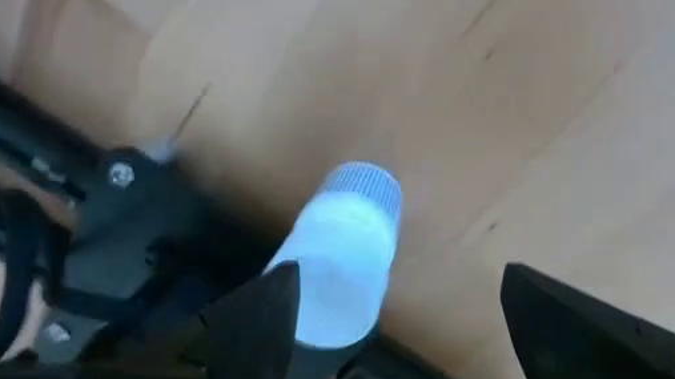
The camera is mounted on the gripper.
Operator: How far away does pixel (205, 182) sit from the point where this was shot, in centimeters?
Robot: 19 centimeters
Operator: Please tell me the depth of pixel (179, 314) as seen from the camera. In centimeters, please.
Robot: 17 centimeters
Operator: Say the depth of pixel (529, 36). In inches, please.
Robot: 5 inches
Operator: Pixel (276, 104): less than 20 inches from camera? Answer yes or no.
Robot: yes
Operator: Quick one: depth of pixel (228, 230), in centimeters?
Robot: 17 centimeters
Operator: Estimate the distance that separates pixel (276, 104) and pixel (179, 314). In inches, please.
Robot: 4 inches
